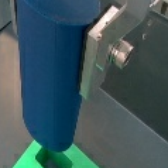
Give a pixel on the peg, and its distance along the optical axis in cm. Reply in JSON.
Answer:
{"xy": [51, 60], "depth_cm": 12.2}

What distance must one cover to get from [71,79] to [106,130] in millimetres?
316

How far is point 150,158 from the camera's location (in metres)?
0.418

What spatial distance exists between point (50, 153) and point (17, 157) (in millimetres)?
64

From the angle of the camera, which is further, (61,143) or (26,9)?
(61,143)

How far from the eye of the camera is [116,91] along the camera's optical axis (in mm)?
461

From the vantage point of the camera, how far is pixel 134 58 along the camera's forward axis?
1.315ft

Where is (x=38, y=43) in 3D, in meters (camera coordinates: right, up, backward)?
(-0.024, 0.017, -0.117)

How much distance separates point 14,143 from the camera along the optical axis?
39.9cm

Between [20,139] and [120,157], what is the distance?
0.187 metres

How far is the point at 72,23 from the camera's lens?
109 millimetres

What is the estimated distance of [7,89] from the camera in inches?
18.05

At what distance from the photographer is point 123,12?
0.108 m

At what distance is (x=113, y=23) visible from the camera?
11.0cm

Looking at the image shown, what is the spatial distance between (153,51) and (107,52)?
27.6 cm

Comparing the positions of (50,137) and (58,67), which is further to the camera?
(50,137)

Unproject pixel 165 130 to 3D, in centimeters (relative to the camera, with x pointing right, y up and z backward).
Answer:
(14.7, -6.4, -43.1)

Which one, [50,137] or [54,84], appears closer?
[54,84]
